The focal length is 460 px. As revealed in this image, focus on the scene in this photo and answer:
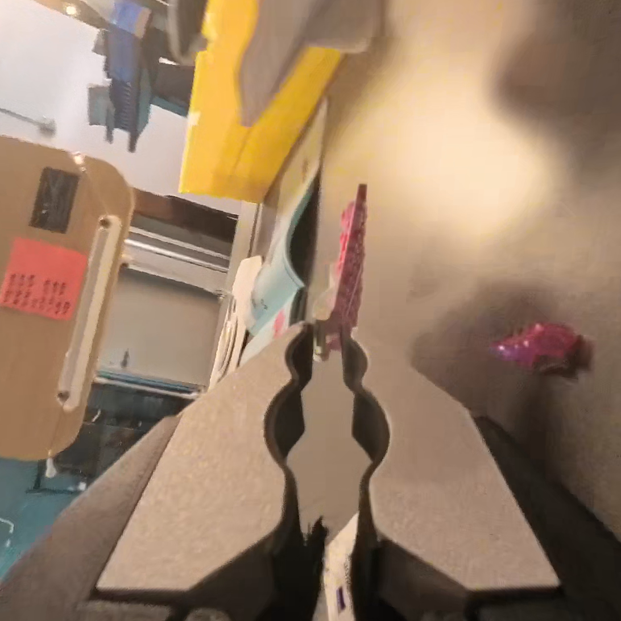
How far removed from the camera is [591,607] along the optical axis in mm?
55

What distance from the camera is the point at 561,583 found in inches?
2.29

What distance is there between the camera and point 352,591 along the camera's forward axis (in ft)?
0.564

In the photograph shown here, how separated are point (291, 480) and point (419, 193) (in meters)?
0.176

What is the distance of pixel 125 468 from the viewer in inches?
3.21

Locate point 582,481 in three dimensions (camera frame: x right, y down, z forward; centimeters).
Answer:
(6.5, 4.2, 10.2)

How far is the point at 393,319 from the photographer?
213 millimetres

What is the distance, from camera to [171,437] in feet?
0.292

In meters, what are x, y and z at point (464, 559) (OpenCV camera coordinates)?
(0.023, 0.037, 0.062)

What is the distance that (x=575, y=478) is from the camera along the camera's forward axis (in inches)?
4.08

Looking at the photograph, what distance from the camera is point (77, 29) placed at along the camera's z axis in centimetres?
546.4

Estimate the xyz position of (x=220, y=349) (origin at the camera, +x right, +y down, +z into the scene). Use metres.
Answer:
(-0.113, 0.057, 0.596)

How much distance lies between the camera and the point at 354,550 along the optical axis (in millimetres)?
178
